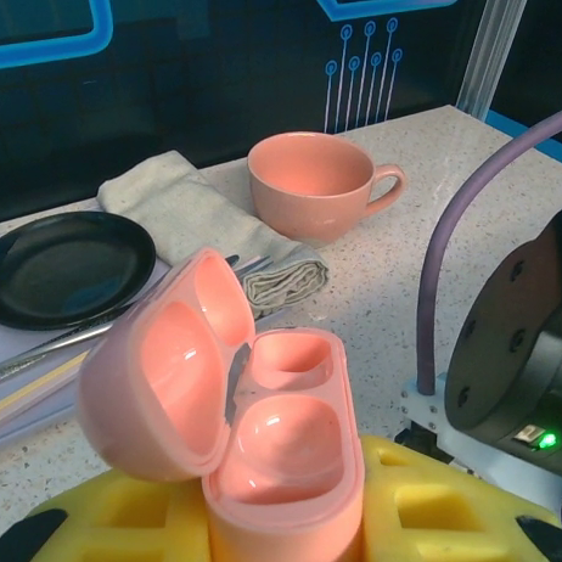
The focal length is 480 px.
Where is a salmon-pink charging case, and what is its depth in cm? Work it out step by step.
Pixel: (281, 471)
Edge pixels: (135, 306), (356, 544)
Size in the image = √((356 − 135)² + (544 − 306)²) = 325 px
True size ≈ 4.5 cm
Distance from the camera = focal length × true size / size in the image = 480 × 4.5 / 325 = 6.6 cm
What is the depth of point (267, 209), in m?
0.42
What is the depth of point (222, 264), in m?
0.10
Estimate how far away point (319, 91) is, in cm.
60.2
